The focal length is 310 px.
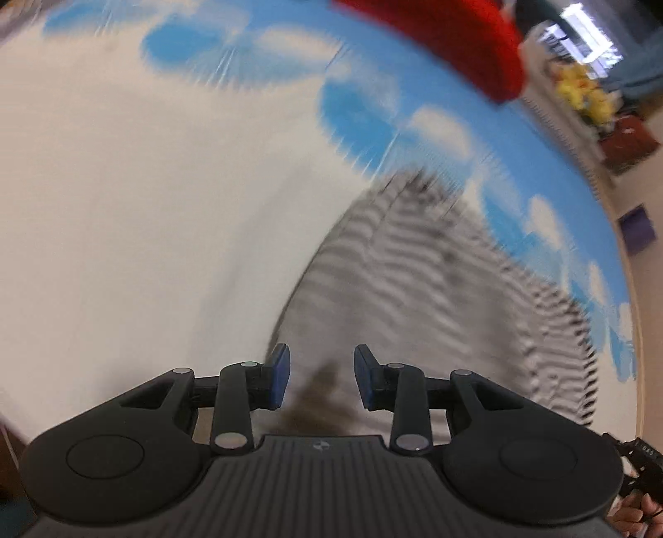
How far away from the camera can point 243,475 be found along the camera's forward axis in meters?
0.049

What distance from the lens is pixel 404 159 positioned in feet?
1.231

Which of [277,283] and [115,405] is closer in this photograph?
[115,405]

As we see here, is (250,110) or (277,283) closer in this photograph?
(277,283)

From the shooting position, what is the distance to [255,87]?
1.053 ft

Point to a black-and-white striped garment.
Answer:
[435, 281]

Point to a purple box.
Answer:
(639,227)

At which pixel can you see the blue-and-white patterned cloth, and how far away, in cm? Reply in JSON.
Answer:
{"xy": [144, 185], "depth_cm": 22.5}

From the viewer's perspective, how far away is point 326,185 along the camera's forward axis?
0.990ft

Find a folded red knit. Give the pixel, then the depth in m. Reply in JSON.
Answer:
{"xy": [447, 46], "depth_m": 0.581}

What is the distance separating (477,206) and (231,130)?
0.351 m

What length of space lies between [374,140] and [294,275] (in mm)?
226

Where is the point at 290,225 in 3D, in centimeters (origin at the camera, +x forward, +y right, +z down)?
(26.7, -3.1, -4.5)

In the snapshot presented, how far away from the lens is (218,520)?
0.120ft

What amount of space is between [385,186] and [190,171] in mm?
208

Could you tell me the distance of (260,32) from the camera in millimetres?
384

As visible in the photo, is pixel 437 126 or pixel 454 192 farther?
pixel 437 126

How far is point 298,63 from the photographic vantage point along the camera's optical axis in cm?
37.7

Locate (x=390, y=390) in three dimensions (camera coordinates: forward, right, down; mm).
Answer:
(94, 21, 37)

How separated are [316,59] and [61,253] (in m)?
0.440

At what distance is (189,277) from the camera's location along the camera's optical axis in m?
0.216
